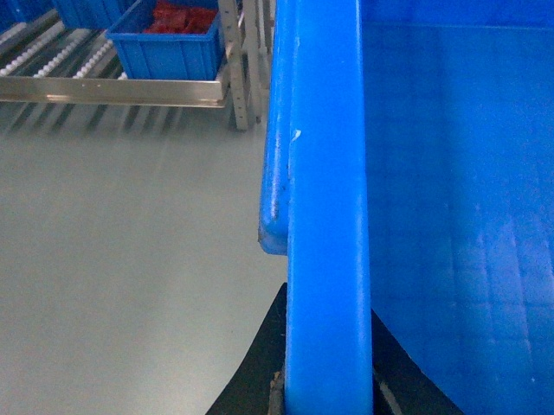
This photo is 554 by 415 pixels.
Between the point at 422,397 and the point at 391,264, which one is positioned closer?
the point at 422,397

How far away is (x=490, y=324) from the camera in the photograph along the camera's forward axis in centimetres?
21.6

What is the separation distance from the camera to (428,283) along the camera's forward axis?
22.2cm

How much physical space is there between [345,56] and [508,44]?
0.27 metres

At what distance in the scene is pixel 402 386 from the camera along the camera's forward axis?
0.06 metres

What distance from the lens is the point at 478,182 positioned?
0.24m

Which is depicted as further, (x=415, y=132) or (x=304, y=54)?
(x=415, y=132)

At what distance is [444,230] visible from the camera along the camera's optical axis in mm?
230

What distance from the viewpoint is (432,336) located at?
0.693 ft

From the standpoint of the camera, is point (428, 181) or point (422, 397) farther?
point (428, 181)

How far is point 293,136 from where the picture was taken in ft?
0.24

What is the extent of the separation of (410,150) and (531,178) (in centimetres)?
9.8

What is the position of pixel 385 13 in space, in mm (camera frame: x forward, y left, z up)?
(293, -84, 171)

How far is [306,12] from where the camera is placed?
0.277ft

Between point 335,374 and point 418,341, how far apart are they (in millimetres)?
175

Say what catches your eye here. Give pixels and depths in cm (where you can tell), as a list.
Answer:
- metal shelf post [235,69]: 131.2 cm
- blue box [169,39]

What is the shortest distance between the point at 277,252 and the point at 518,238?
0.22 m

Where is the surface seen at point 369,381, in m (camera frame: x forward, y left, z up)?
(0.065, -0.016, -0.031)
